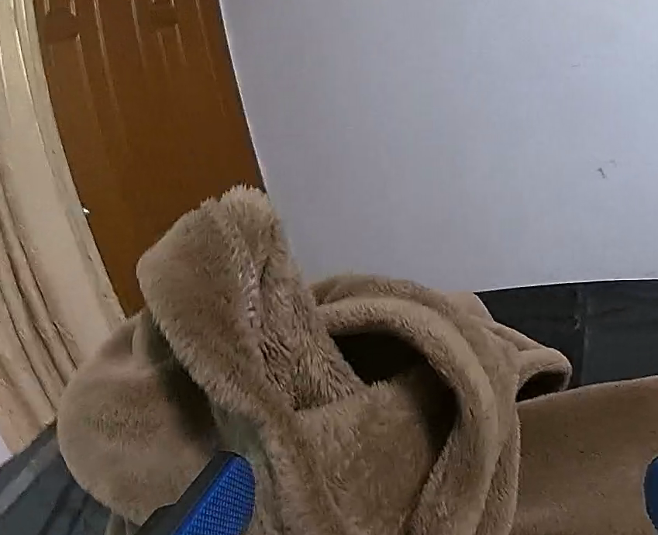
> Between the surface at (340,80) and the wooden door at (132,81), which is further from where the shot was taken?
Comparing the surface at (340,80) and the wooden door at (132,81), the more distant object is the surface at (340,80).
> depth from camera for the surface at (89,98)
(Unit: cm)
The surface at (89,98) appears at a camera distance of 113.8 cm.
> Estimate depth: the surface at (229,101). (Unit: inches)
Seen from the camera, the surface at (229,101) lies at a depth of 63.8 in.
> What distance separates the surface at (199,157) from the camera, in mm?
In this image, the depth of the surface at (199,157) is roughly 1500 mm.
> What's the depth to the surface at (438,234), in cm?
Seen from the camera, the surface at (438,234) lies at a depth of 153.9 cm.
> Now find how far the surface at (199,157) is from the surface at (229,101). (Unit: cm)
The actual distance between the surface at (229,101) and the surface at (199,157) is close to 26.3 cm.
